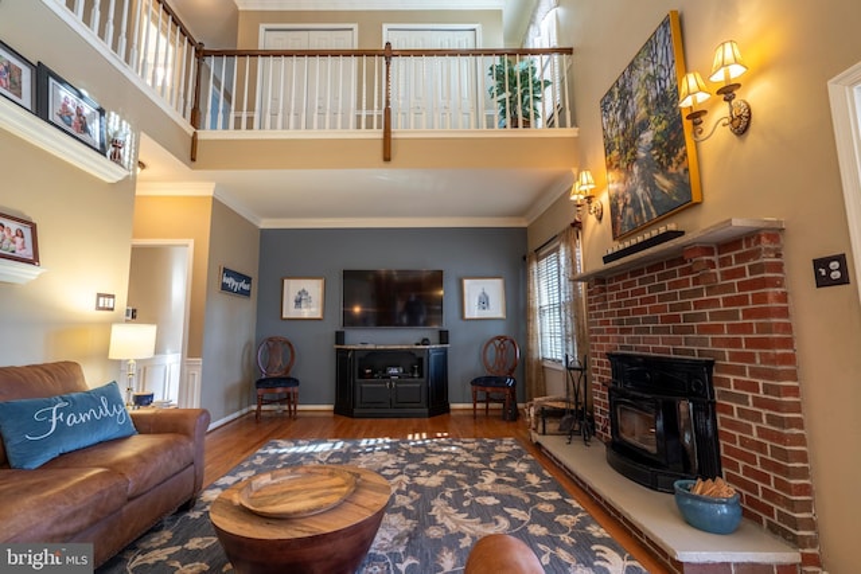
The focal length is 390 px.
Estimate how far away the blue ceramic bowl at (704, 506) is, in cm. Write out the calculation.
Endpoints: (674, 496), (742, 514)
True size ≈ 32.2 cm
Size in the image = √((742 − 674)² + (514 − 496)²) = 70 px
Distance from the camera = focal length × true size / size in the image = 390 × 32.2 / 70 = 179.4 cm
